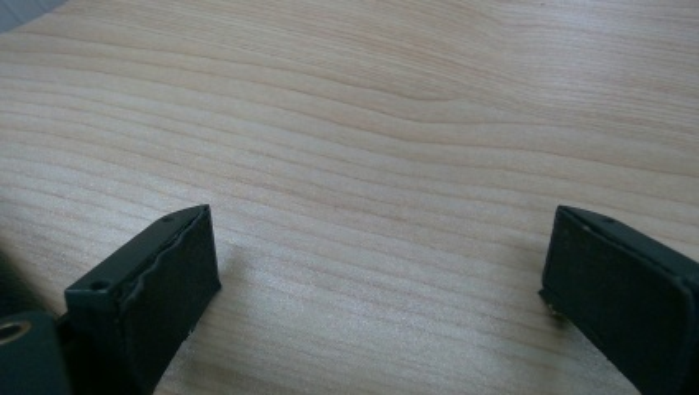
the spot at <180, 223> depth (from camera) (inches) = 2.9
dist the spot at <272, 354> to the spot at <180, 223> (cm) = 4.0
